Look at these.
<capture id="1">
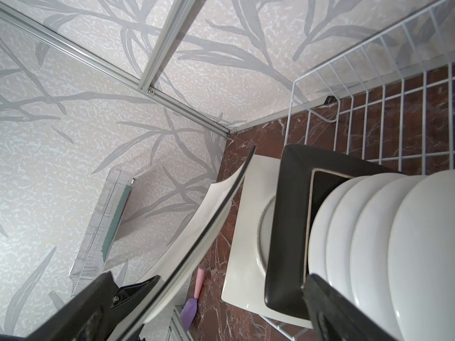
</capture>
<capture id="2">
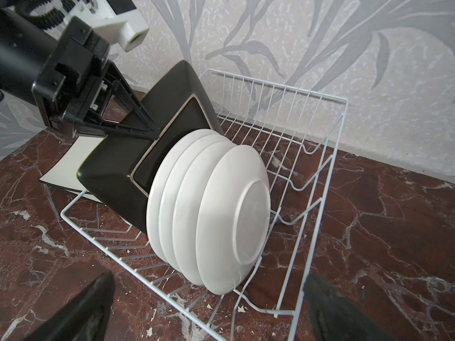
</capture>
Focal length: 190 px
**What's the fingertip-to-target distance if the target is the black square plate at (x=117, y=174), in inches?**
5.5 in, roughly.

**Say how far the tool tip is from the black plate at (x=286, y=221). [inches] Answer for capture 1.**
roughly 6.9 in

